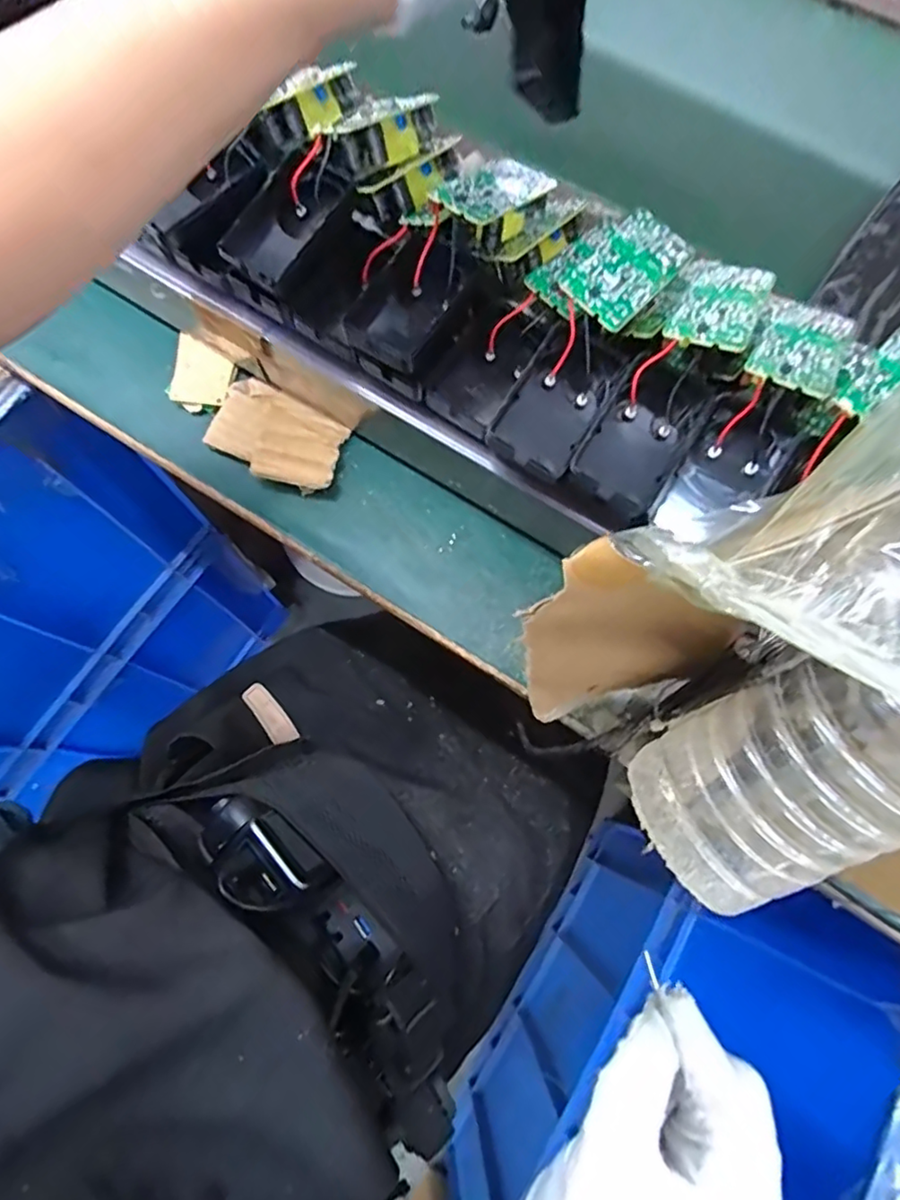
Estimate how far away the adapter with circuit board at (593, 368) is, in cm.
29.3
